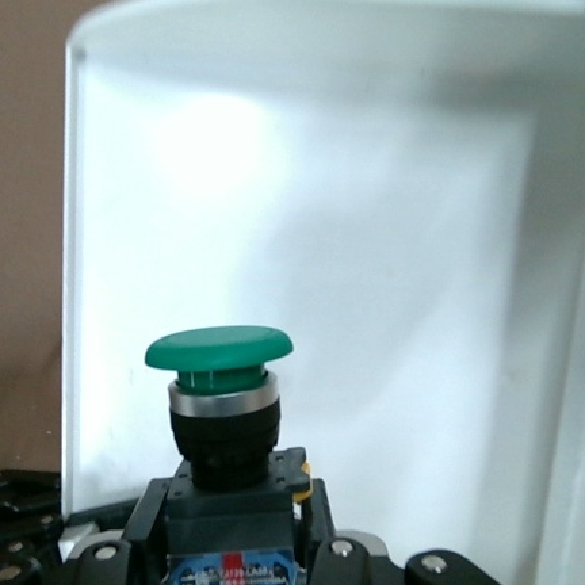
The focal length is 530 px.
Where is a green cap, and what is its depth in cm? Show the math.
Location: (215, 360)
Endpoints: (145, 360), (268, 360)
Size in the image = 268 - 145 = 123 px
True size: about 3.2 cm
Distance from the camera = focal length * true size / size in the image = 530 * 3.2 / 123 = 13.8 cm
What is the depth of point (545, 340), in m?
0.225
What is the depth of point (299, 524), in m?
0.138
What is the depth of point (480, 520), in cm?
23.6
